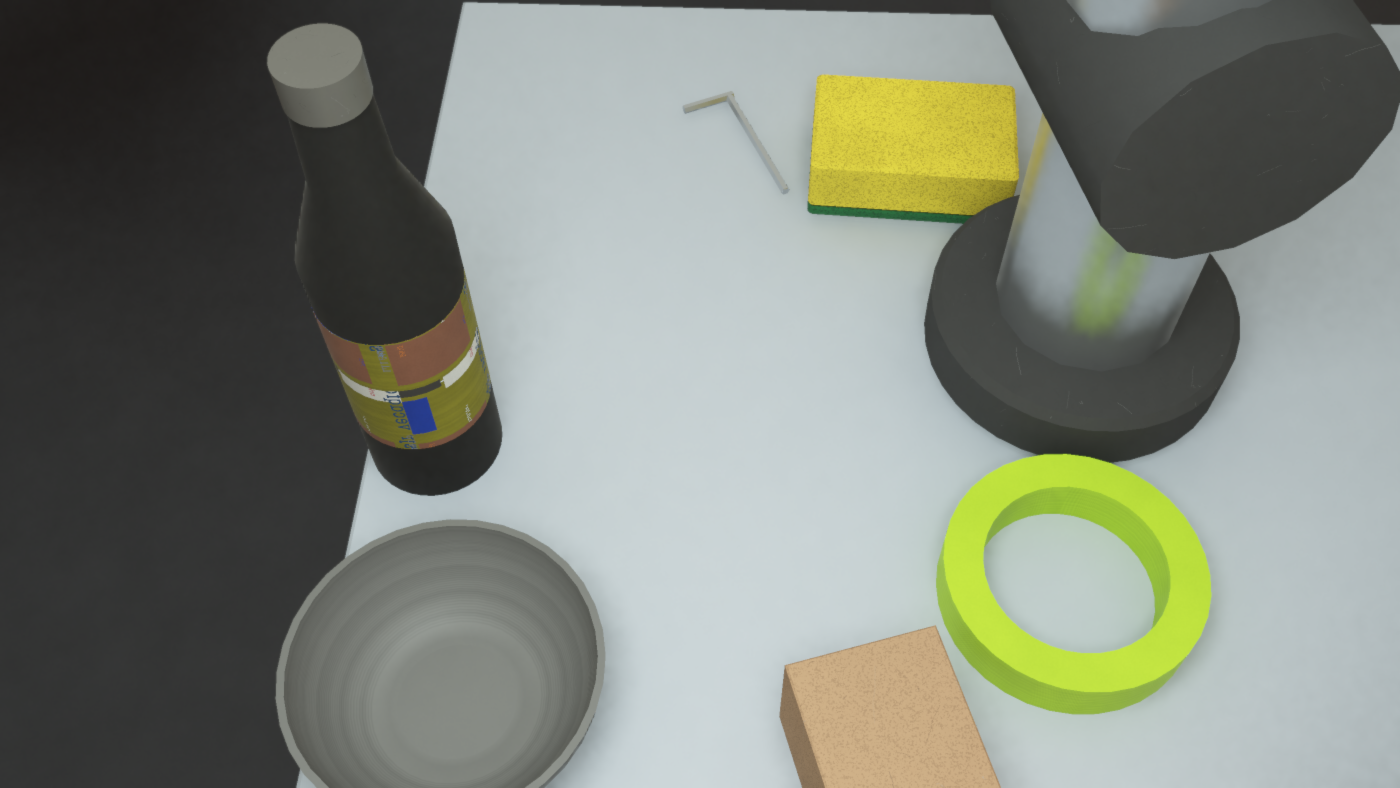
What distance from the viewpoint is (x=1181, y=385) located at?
59.9 centimetres

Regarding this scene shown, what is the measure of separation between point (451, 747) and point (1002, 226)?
1.129ft

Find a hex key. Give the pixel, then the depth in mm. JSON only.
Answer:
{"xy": [746, 128], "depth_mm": 731}

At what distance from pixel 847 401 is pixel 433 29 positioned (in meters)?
1.36

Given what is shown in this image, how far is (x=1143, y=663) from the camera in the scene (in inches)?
21.23

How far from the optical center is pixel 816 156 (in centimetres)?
67.5

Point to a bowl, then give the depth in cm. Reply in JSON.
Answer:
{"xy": [442, 663], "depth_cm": 56.3}

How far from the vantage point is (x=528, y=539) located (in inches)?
21.74

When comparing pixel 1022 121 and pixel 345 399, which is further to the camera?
pixel 345 399

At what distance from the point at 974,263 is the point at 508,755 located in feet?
1.00

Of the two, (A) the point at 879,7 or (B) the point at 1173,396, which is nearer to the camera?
(B) the point at 1173,396

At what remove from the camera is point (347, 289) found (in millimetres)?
493

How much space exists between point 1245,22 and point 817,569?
0.28m

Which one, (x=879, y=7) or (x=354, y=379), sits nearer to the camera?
(x=354, y=379)

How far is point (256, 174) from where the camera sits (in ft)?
5.53

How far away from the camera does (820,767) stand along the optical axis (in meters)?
0.49

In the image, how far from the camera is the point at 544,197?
710mm

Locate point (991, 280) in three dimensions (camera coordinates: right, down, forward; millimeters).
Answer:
(135, -52, 633)

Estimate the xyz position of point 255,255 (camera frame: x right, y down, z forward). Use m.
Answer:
(-0.524, -0.163, 1.614)
